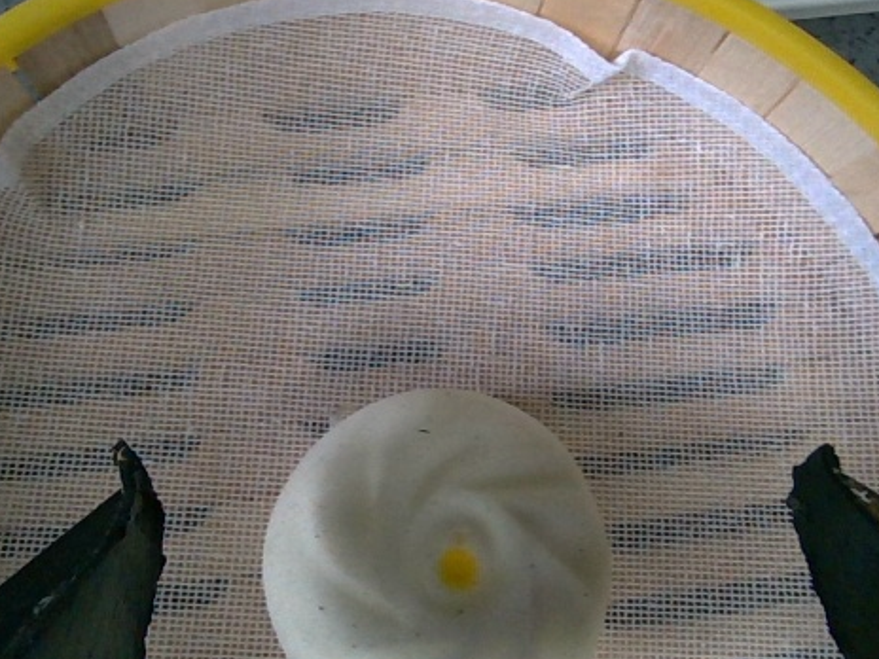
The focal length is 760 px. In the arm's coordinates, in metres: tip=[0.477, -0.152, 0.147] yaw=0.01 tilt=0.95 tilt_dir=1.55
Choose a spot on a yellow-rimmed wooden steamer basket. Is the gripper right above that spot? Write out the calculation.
Yellow-rimmed wooden steamer basket: at (624, 0)
Spot straight below the gripper: (463, 489)
Gap right in the picture ≈ 0.031 m
Gap up in the picture ≈ 0.093 m
Picture right, in the arm's axes = (cos(yaw), sin(yaw)) = (cos(0.01), sin(0.01)) = (1.000, 0.010)
Picture up, in the arm's axes = (-sin(yaw), cos(yaw)) = (-0.010, 1.000)
Move = gap right × picture right + gap up × picture up = 0.031 × (1.000, 0.010) + 0.093 × (-0.010, 1.000) = (0.030, 0.093) m
New position = tip + move = (0.477, -0.152) + (0.030, 0.093) = (0.507, -0.059) m
Distance to move = √(0.030² + 0.093²) = 0.098 m
Lined up (within 0.02 m)? 0.098 ≥ 0.02, so no
